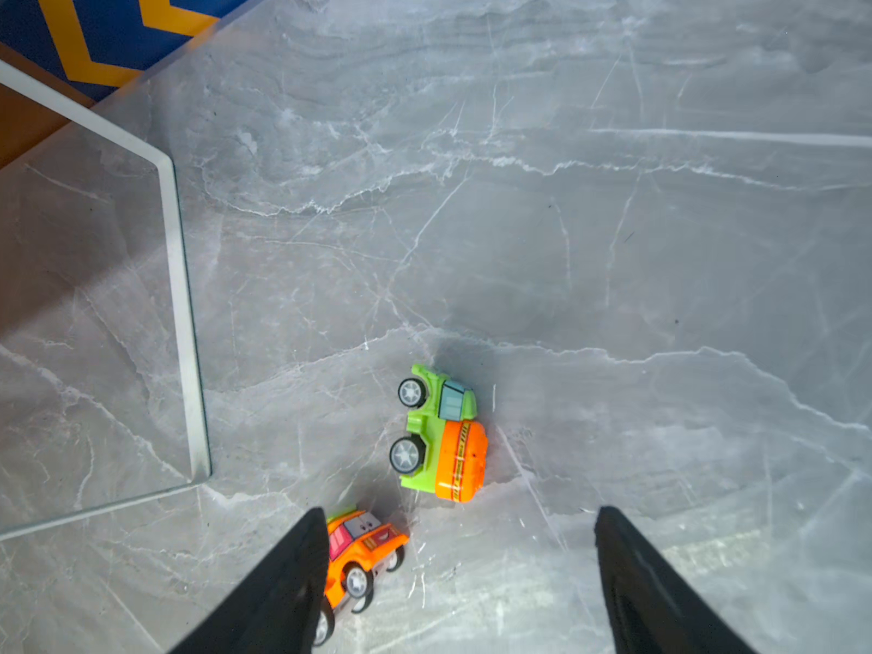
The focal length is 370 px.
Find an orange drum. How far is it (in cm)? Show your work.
Pixel: (465, 441)
Edges: (439, 457), (485, 464)
Size in the image = sqrt((485 - 439)**2 + (464 - 457)**2) = 47 px
Real size ~ 1.8 cm
Depth = focal length * real size / size in the image = 370 * 1.8 / 47 = 14.2 cm
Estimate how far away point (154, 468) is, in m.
0.213
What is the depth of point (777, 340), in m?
0.143
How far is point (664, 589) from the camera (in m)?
0.066
